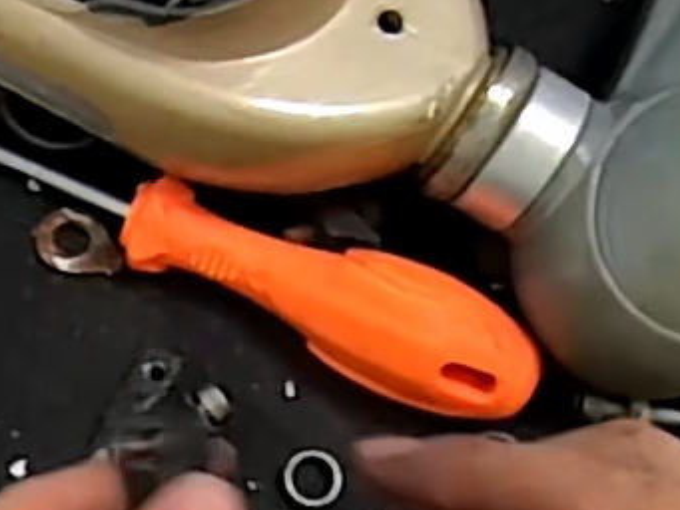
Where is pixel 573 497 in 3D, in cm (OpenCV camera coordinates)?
(3.7, 3.9, 19.7)

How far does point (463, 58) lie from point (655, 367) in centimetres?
8.3

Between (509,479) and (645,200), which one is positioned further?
(645,200)

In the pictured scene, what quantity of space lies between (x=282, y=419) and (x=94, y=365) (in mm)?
49

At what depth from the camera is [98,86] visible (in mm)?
267

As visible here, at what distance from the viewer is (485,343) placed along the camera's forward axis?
28.7 centimetres

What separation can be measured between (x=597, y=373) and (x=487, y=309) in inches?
1.14

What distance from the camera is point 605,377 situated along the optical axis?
0.940ft

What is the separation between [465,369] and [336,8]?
89mm

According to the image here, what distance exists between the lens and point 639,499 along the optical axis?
0.633 ft

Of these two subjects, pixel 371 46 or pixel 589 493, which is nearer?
pixel 589 493

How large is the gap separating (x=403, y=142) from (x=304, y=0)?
39 mm

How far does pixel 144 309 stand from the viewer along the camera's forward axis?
30.2cm

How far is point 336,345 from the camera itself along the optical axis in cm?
28.7

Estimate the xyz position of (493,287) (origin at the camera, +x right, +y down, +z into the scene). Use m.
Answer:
(0.039, 0.009, 0.311)

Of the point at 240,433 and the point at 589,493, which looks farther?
the point at 240,433

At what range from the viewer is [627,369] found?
0.926 ft

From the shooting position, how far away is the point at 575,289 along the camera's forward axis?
277 millimetres

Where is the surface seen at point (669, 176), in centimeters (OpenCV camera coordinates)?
(7.3, -1.7, 28.2)

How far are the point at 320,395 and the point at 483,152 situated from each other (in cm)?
7.3

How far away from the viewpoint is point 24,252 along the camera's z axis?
0.978ft
